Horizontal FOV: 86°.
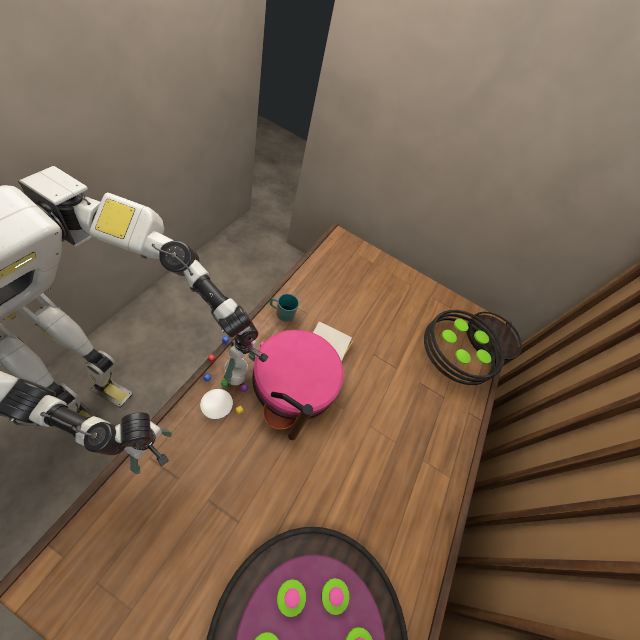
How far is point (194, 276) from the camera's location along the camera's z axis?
3.582ft

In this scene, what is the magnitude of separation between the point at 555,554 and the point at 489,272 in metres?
1.606

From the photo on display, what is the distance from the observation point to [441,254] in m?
2.404

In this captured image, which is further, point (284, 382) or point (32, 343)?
point (32, 343)

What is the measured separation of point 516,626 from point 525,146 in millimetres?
2107

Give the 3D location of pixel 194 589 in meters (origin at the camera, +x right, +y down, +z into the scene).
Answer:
(-0.386, 0.829, 1.045)

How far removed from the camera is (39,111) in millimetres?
1306

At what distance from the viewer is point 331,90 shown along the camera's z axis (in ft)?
6.663

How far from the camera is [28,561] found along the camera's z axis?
0.987 m

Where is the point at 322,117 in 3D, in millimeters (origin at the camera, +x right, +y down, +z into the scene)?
(16, -1291, 2166)

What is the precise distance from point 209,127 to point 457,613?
296.7cm

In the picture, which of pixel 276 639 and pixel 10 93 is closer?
pixel 276 639

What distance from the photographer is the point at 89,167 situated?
160.4 cm

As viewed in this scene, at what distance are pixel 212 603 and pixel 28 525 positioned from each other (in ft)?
4.077

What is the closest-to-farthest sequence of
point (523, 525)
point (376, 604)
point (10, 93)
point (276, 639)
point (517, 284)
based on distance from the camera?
point (276, 639)
point (376, 604)
point (10, 93)
point (523, 525)
point (517, 284)

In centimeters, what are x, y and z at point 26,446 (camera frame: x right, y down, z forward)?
(-156.4, 67.4, 181.1)

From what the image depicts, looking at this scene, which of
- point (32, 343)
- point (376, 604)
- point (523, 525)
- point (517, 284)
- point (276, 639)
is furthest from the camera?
point (517, 284)

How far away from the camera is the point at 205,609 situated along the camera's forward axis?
1.026 meters

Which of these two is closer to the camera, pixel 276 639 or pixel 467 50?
pixel 276 639

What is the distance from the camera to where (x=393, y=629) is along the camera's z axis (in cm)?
107.9

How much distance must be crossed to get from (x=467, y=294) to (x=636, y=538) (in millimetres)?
1691

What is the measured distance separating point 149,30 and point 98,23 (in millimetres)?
250

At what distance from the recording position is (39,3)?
1.140 metres
